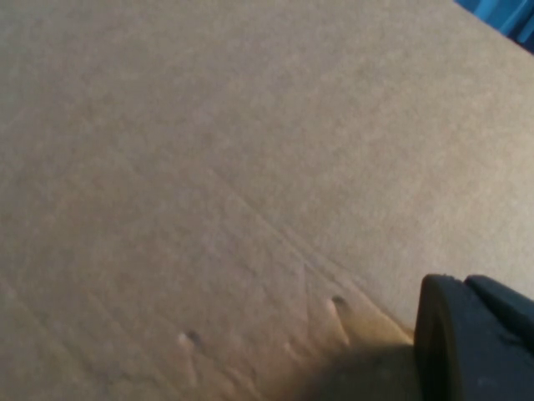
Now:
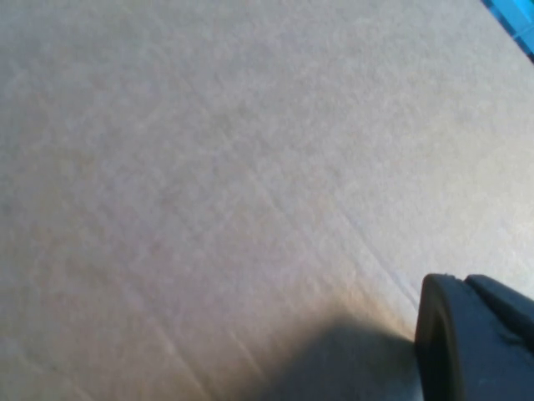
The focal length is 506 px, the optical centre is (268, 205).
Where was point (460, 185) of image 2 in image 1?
[482, 194]
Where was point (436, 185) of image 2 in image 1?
[456, 203]
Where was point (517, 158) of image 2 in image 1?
out of view
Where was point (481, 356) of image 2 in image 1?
on the gripper
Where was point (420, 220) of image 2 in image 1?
[447, 245]
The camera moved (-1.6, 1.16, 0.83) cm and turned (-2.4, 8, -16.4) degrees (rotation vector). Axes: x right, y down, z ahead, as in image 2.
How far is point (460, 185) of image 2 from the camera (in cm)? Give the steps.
In image 1: (482, 194)
Lens distortion: small
Corrected for the turn = (482, 194) rotated by (2.4, -8, 16.4) degrees = (401, 222)
Disparity in x = 401 - 460 = -59 px
Pixels from centre = 401 - 268 = 133 px
Depth = (focal length * move right - pixels from centre * move ahead) / disparity = (506 * (-1.6) - 133 * 0.83) / (-59) = (-809.6 - 110.39) / (-59) = -919.99 / (-59) = 15.6 cm
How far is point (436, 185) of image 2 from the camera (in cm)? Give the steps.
In image 1: (456, 203)
Lens distortion: small
Corrected for the turn = (456, 203) rotated by (2.4, -8, 16.4) degrees = (376, 224)
Disparity in x = 376 - 436 = -60 px
Pixels from centre = 376 - 268 = 108 px
Depth = (focal length * move right - pixels from centre * move ahead) / disparity = (506 * (-1.6) - 108 * 0.83) / (-60) = (-809.6 - 89.64) / (-60) = -899.24 / (-60) = 15.0 cm
